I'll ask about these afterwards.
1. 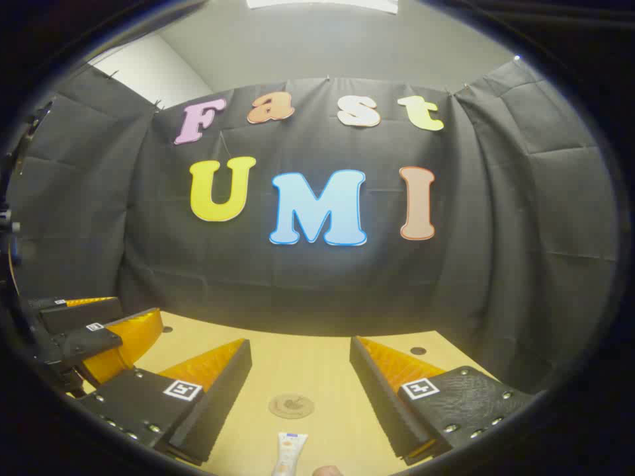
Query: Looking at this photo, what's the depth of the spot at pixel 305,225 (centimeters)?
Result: 79.3 centimeters
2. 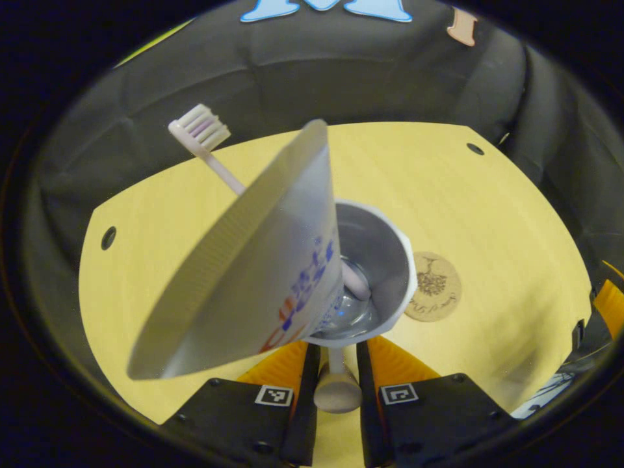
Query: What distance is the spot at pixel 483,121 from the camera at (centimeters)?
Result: 39.6 centimeters
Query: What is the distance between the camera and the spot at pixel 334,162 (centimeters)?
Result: 33.9 centimeters
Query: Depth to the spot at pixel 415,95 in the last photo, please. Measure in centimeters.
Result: 41.1 centimeters
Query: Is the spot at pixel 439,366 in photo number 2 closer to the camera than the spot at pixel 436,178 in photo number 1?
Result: yes
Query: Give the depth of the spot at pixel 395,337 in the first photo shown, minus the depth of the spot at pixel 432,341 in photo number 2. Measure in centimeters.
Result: 44.9 centimeters
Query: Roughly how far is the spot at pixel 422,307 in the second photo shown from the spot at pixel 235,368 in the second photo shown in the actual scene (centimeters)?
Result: 22.5 centimeters
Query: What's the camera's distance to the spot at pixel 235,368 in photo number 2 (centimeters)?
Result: 17.2 centimeters
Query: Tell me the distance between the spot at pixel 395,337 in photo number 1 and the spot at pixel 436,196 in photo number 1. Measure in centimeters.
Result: 62.4 centimeters
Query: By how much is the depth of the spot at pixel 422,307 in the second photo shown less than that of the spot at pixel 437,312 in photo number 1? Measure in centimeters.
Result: 51.2 centimeters
